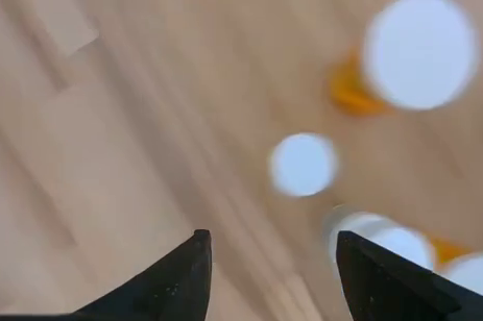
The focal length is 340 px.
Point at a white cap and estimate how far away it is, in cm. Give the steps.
Location: (419, 59)
Edges: (362, 52), (478, 52)
Size in pixels = 478 − 362 = 116 px
Real size ≈ 4.6 cm
Distance from the camera = focal length × real size / size in pixels = 340 × 4.6 / 116 = 13.5 cm
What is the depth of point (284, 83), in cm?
19.5
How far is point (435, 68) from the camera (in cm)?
13.0
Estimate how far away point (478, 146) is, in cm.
20.2
